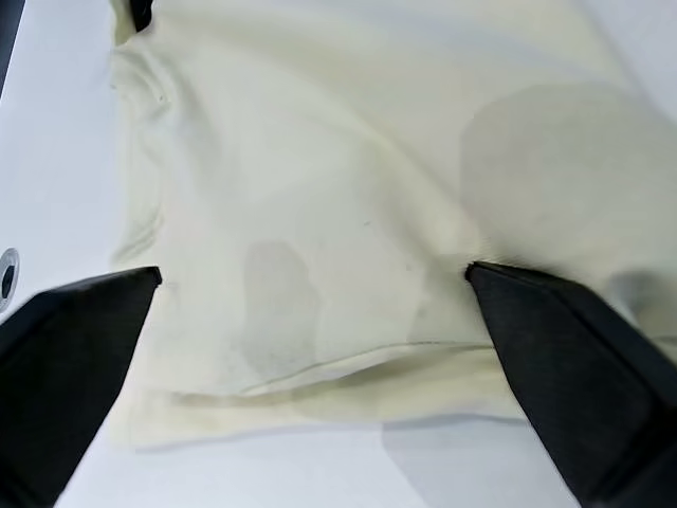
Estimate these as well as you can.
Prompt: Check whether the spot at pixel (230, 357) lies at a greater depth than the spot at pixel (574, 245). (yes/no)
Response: Yes.

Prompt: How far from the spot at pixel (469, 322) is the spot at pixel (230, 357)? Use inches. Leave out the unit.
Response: 3.6

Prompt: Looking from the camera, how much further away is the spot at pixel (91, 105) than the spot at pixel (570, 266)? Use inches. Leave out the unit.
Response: 8.0

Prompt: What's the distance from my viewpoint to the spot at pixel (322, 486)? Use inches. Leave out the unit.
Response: 4.9

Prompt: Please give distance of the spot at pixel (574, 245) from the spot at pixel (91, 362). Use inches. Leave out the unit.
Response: 4.8

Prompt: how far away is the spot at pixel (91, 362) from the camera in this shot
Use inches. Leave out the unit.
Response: 2.7

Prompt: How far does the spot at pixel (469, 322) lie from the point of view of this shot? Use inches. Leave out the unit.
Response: 3.5

